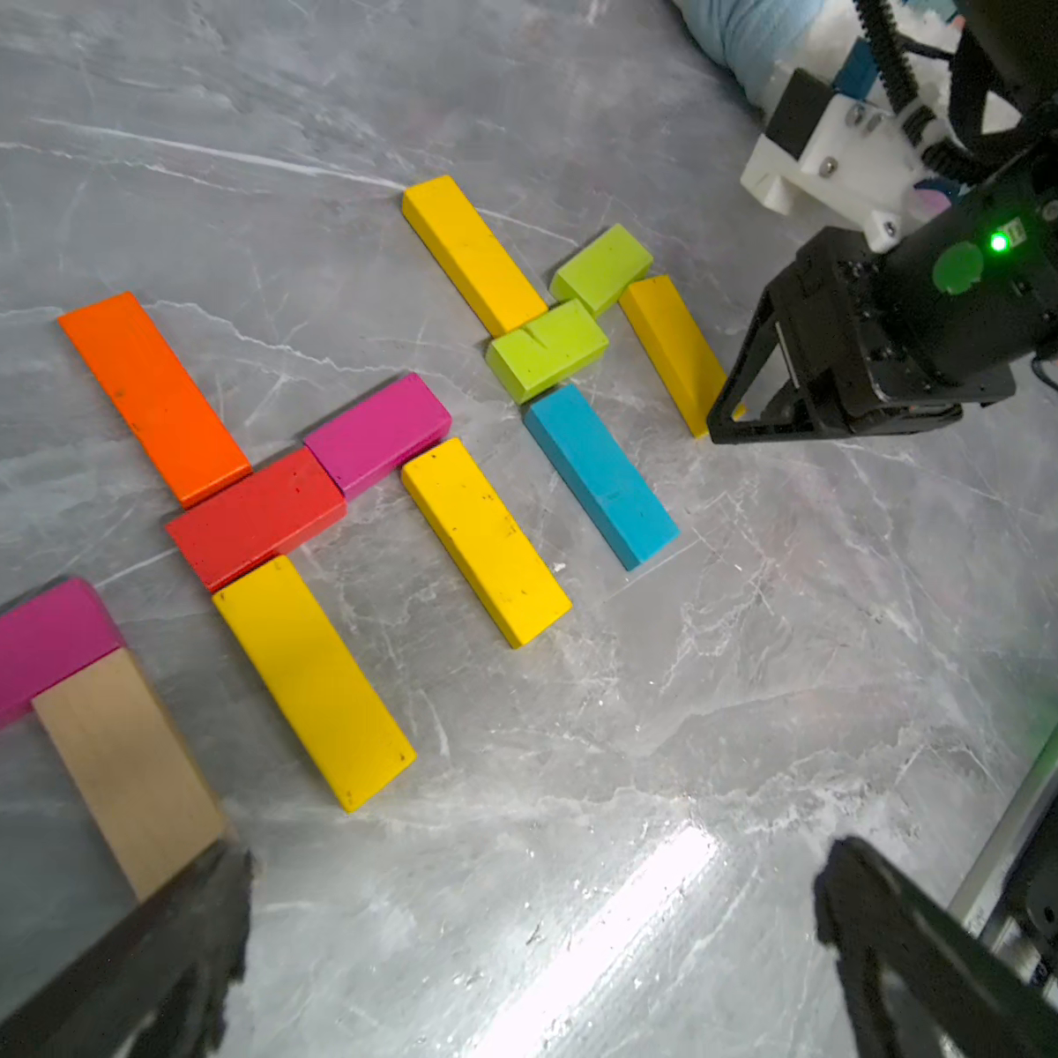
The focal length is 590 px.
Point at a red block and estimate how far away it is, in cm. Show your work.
Pixel: (245, 526)
Edges: (237, 482), (279, 553)
Apparent span = √((279 - 237)² + (553 - 482)²) = 82 px
Real span ≈ 3.2 cm
Distance = focal length × real span / apparent span = 590 × 3.2 / 82 = 23.0 cm
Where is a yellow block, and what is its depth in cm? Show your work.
Pixel: (492, 553)
Edges: (426, 453), (545, 629)
Apparent span = √((545 - 426)² + (629 - 453)²) = 212 px
Real span ≈ 9.0 cm
Distance = focal length × real span / apparent span = 590 × 9.0 / 212 = 25.0 cm
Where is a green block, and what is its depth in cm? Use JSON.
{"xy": [615, 258], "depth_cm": 33.7}
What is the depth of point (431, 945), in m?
0.22
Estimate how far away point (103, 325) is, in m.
0.24
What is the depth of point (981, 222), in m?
0.19
